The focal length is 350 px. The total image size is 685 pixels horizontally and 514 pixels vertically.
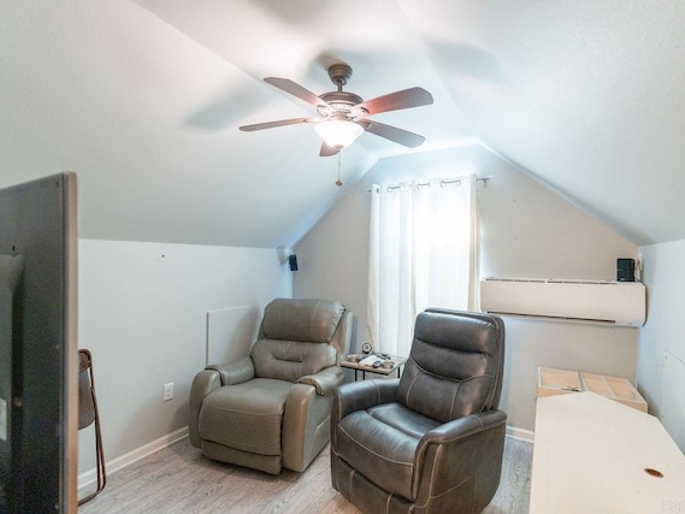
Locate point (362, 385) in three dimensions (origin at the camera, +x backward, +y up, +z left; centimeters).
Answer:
(-229, -85, -14)

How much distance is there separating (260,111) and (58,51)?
0.98 meters

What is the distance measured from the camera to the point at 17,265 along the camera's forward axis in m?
0.50

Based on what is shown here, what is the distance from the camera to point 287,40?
160 centimetres

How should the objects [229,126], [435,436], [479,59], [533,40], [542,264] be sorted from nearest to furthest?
[533,40] → [479,59] → [435,436] → [229,126] → [542,264]

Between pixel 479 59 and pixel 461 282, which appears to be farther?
pixel 461 282

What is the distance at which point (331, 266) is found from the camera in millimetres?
3707

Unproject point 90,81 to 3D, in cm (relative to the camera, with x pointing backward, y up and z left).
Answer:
(-155, 77, 110)

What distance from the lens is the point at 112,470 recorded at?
2386 mm

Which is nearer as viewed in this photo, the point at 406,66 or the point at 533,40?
the point at 533,40

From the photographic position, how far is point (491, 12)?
97 centimetres

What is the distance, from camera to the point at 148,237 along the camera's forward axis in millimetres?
2598

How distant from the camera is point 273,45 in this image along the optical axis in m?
1.64

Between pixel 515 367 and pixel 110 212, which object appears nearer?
pixel 110 212

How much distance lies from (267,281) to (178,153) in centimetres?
183

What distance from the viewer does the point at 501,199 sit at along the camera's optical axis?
2887mm

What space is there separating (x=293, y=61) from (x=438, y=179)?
1722mm

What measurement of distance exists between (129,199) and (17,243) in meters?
1.94

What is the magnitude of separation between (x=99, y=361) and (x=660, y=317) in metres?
3.45

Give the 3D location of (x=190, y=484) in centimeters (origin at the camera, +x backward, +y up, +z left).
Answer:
(-225, -145, 96)

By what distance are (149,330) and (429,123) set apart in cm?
260

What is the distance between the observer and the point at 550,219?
8.85ft

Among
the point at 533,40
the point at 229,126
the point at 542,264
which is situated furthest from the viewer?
the point at 542,264
